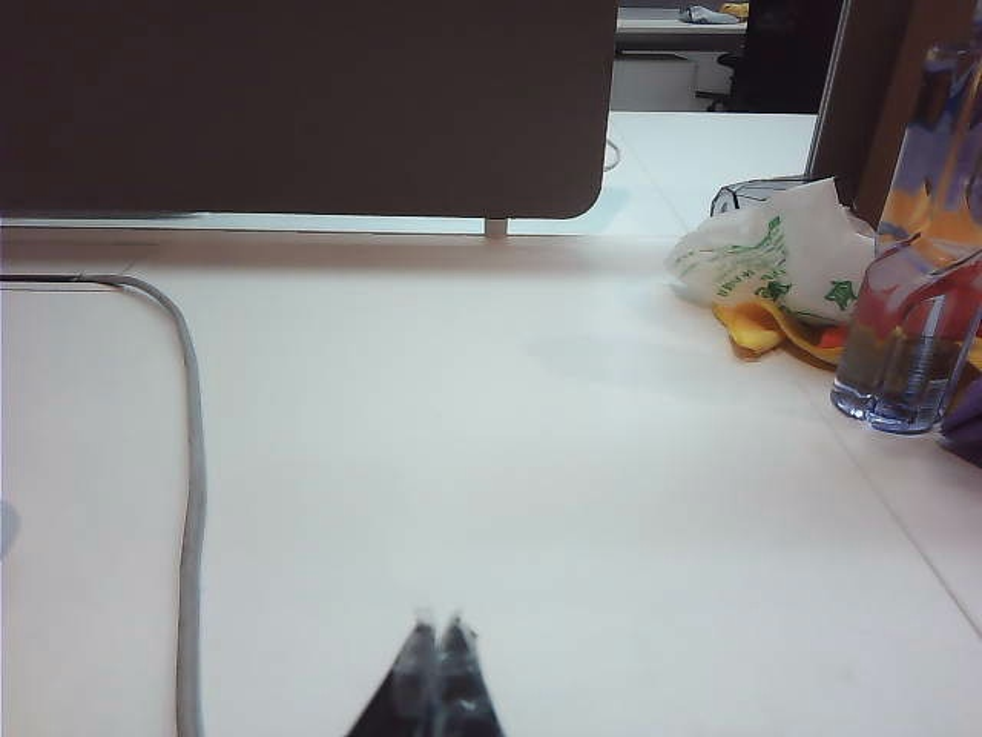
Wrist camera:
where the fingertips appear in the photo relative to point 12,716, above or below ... above
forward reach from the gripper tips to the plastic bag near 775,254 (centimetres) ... 37.5
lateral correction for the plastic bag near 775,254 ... right
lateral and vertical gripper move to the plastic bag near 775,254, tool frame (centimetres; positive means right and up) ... 18.3, -9.7
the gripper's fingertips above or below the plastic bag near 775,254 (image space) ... below
